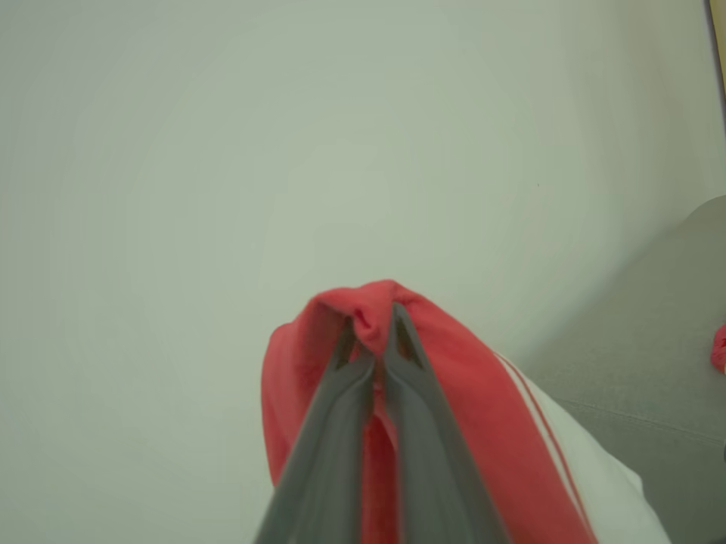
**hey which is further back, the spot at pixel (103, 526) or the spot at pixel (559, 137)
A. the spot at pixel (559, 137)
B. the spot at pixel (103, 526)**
A

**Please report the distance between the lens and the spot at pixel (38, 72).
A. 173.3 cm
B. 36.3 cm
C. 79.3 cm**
B

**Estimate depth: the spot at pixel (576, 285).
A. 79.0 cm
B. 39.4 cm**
A

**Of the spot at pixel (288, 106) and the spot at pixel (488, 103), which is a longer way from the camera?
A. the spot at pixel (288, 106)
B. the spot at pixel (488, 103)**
B

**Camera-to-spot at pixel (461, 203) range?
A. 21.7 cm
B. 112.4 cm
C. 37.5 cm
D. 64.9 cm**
D

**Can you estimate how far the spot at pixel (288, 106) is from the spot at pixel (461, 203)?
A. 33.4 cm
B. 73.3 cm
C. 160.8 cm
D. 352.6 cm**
A

